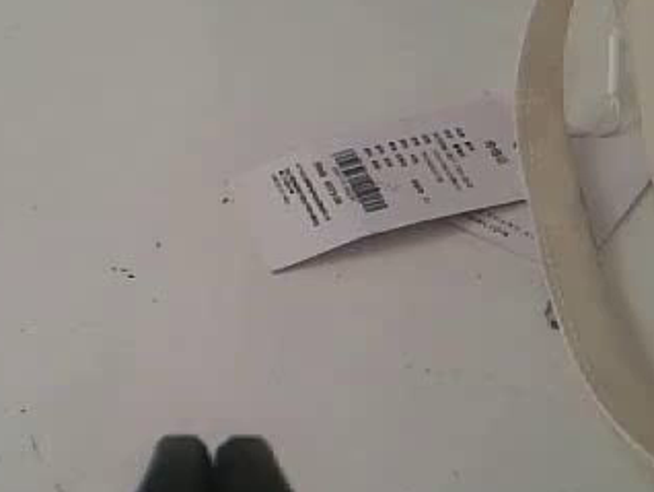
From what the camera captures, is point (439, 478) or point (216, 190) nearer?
point (439, 478)

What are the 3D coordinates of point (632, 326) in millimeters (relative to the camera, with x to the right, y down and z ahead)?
(85, 23, 300)

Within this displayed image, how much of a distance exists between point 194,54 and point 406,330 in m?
0.17

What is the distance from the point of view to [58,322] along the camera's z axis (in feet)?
0.99

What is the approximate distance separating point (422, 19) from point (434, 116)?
69 millimetres

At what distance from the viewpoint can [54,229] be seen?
334 millimetres

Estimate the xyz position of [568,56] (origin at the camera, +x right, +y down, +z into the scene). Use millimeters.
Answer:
(95, -75, 420)

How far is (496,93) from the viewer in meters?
0.40

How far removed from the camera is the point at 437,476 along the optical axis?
27.0 cm

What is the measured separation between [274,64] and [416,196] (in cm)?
9.5

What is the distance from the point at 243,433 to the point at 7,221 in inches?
4.78

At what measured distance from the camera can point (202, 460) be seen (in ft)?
0.35

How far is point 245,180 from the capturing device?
35.6 centimetres

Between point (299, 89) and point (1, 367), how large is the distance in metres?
0.17

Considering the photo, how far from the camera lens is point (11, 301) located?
1.014 ft

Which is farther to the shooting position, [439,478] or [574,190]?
[574,190]

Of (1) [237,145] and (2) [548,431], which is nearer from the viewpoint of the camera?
(2) [548,431]

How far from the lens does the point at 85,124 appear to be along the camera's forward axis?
1.237ft

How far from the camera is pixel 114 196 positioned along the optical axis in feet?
1.14

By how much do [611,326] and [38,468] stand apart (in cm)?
16.5

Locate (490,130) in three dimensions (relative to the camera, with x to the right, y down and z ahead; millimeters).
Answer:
(59, -42, 380)
